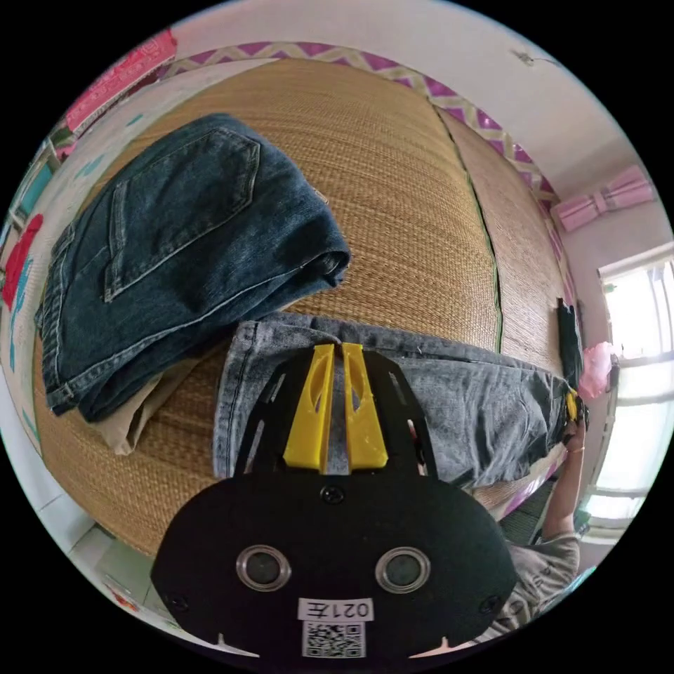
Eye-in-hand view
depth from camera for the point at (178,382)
I'd say 0.254 metres.

